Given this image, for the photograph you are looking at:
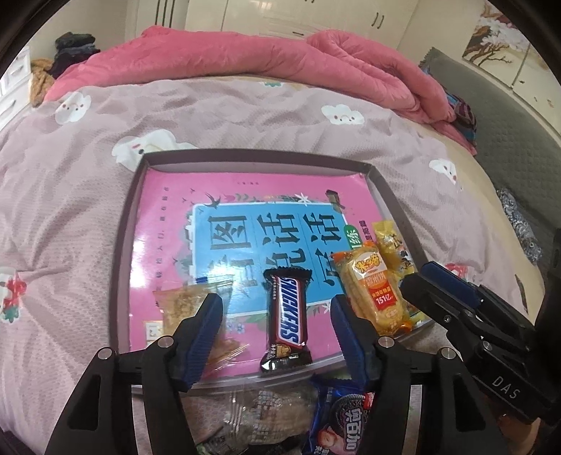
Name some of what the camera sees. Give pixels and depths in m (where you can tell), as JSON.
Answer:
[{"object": "rolled pink quilt", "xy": [247, 55], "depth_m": 0.477}, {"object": "shallow grey tray", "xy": [254, 154], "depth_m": 0.250}, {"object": "blue Oreo pack", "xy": [341, 426], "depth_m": 0.095}, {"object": "clear wrapper", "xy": [269, 408]}]

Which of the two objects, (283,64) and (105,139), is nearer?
(105,139)

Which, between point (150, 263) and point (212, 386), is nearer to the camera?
point (212, 386)

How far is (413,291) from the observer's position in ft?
0.39

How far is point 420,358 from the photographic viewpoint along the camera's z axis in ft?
0.20

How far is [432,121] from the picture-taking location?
872 mm

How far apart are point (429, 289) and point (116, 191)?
11.21 inches

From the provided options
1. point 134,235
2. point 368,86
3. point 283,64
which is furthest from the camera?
point 368,86

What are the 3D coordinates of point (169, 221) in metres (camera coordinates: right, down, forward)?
(-0.107, -0.007, 0.195)

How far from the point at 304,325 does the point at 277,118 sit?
1.011 feet

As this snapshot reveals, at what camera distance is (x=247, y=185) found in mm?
247

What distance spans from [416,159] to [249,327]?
1.468 ft

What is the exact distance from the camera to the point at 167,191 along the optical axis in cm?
21.2

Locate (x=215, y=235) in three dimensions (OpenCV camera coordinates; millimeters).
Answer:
(-61, 7, 202)

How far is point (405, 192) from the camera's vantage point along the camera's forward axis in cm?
30.0

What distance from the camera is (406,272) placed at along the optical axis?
197mm

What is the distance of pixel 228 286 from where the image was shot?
17.6 cm

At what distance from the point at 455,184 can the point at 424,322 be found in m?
0.38
